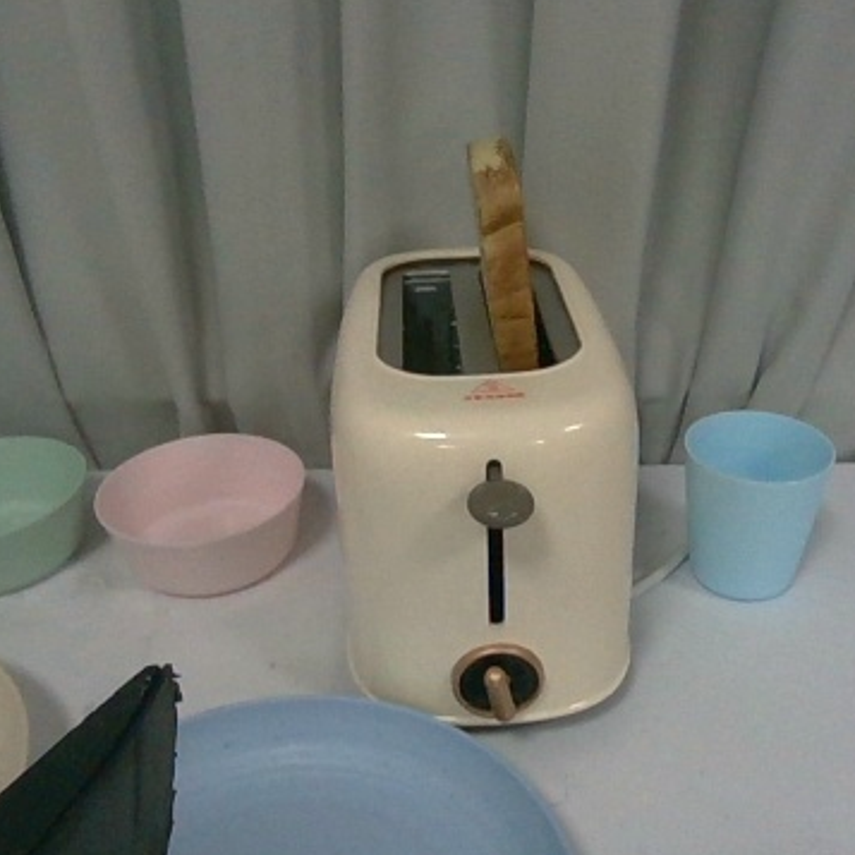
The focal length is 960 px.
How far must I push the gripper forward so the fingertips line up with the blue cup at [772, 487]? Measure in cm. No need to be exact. Around 32 cm forward.
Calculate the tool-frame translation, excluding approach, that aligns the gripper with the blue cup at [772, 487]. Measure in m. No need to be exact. It's 0.15 m to the right and 0.17 m down.
